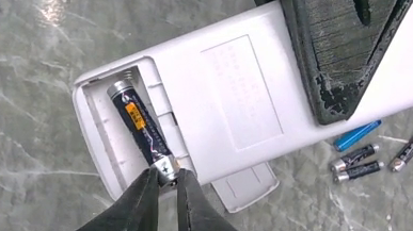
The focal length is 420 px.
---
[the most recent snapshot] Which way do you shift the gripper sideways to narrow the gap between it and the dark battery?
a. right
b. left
b. left
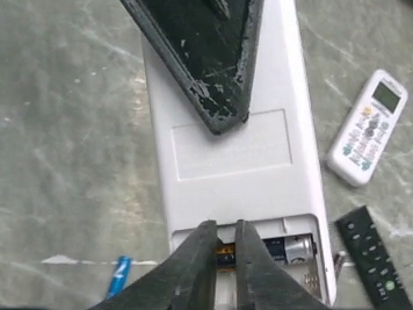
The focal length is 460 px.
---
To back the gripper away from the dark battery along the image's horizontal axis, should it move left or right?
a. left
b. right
a. left
